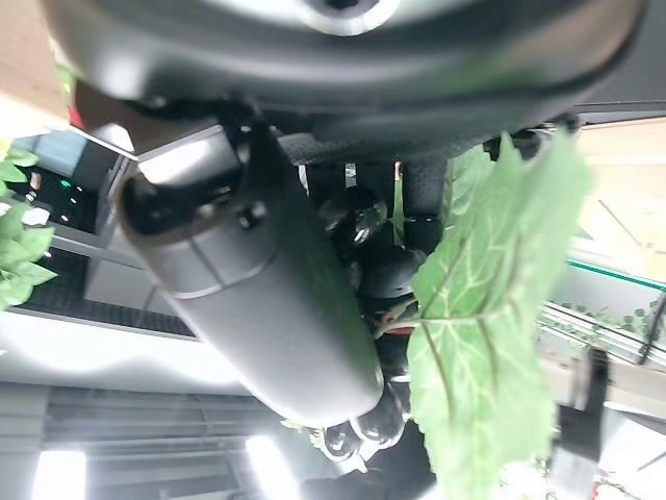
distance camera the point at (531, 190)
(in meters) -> about 0.075 meters
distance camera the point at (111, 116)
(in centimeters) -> about 5.4 centimeters
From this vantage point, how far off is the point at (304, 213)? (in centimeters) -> about 6.6 centimeters
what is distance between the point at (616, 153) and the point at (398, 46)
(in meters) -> about 0.646 meters
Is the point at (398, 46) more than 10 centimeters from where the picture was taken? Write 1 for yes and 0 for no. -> 0
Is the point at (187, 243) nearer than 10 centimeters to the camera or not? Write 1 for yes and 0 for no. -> 1
